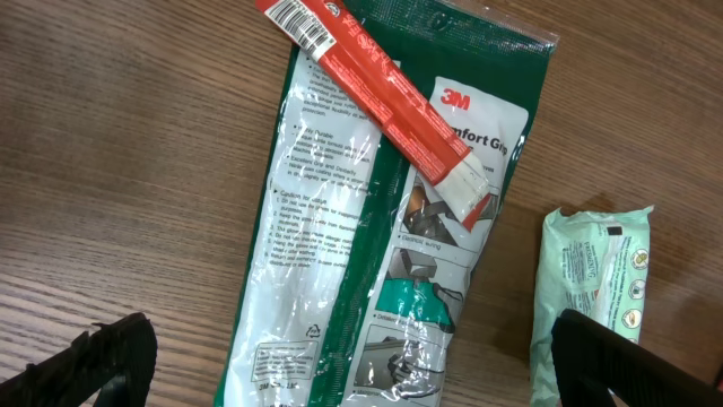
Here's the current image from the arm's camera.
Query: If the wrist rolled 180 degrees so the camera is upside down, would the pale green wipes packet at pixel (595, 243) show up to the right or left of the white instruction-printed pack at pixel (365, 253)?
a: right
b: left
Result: b
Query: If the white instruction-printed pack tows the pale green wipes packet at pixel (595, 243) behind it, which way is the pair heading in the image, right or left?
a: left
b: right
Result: a
